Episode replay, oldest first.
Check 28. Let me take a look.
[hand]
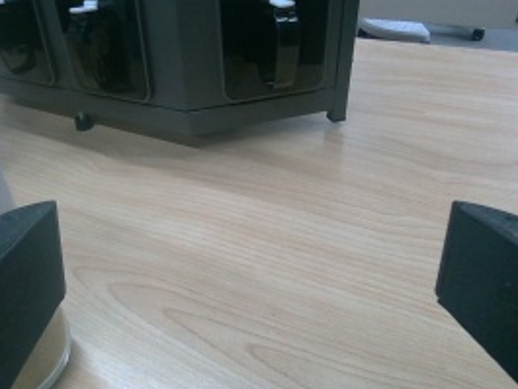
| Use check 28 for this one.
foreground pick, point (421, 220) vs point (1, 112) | point (421, 220) |
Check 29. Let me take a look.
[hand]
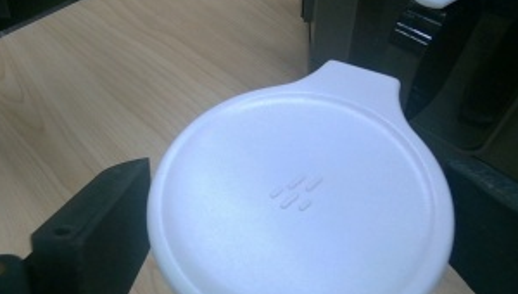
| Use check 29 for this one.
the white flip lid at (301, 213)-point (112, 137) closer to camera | the white flip lid at (301, 213) |
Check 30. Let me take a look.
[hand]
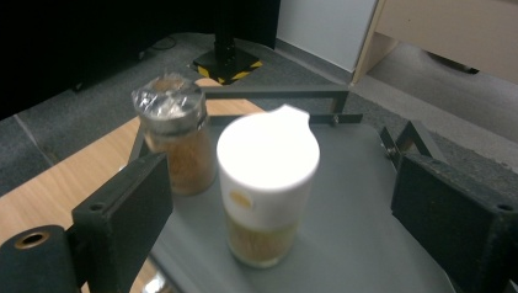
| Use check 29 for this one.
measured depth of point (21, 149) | 28.9 cm |
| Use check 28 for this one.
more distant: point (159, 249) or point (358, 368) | point (159, 249) |
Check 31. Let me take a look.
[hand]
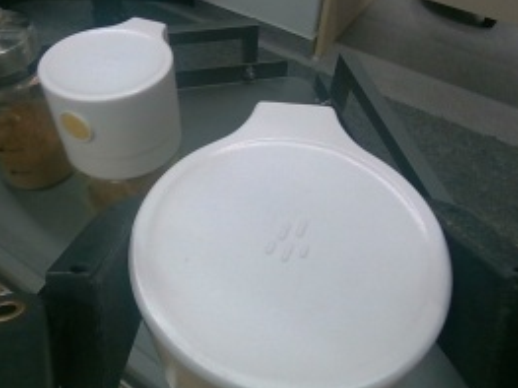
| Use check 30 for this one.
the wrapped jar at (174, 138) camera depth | 24.8 cm |
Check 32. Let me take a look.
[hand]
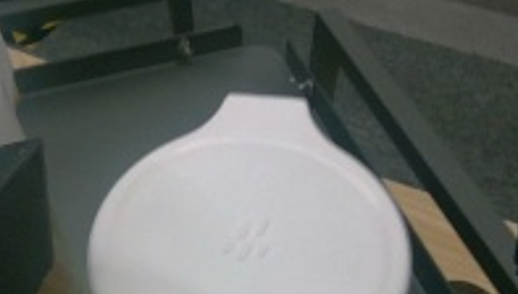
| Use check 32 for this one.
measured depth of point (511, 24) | 168.5 cm |
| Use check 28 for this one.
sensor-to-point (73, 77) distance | 38.0 cm |
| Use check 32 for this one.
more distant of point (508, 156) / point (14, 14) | point (508, 156) |
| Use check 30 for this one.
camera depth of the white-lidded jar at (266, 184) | 16.3 cm |
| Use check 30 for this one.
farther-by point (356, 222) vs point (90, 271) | 22.1 cm |
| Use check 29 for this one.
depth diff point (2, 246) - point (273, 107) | 14.3 cm |
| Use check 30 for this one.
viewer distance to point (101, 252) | 6.2 cm |
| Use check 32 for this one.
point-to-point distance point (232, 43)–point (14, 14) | 15.9 cm |
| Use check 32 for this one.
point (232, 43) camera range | 37.2 cm |
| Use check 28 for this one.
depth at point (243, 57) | 33.4 cm |
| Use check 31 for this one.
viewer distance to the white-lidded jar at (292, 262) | 8.0 cm |
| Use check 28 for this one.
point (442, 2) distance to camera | 155.9 cm |
